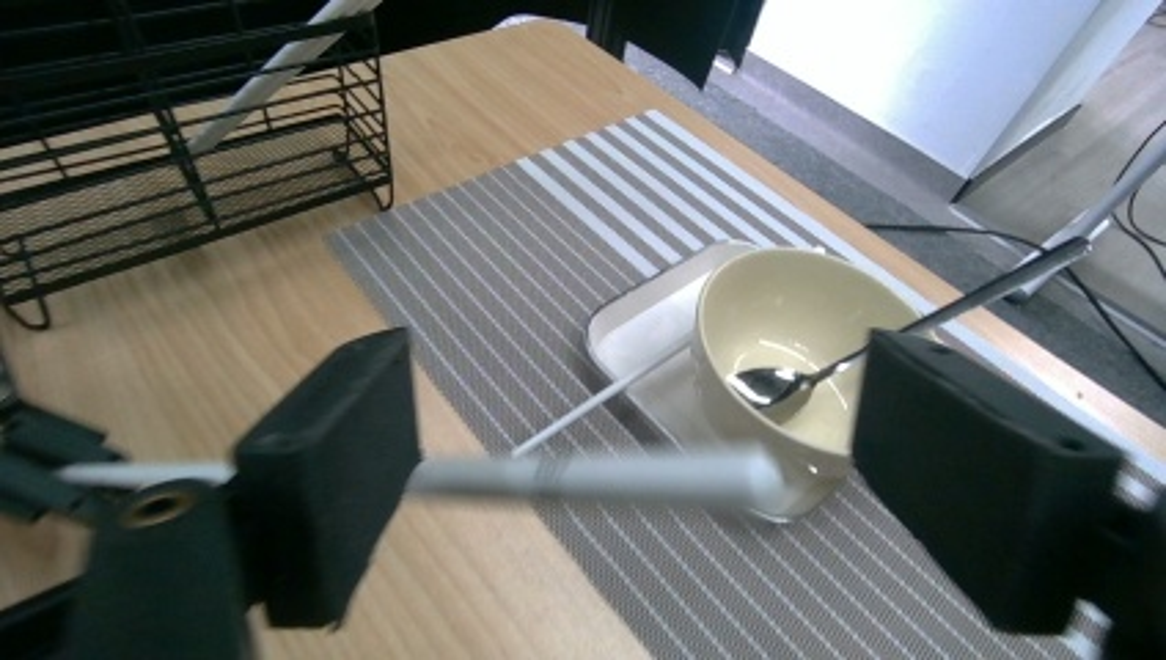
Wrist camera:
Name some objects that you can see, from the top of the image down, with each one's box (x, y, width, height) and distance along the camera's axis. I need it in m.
white stick: [187, 0, 195, 154], 0.300 m
striped gray placemat: [330, 113, 773, 544], 0.367 m
metal spoon: [726, 236, 366, 185], 0.295 m
white tray: [586, 242, 170, 206], 0.353 m
cream bowl: [693, 248, 225, 272], 0.327 m

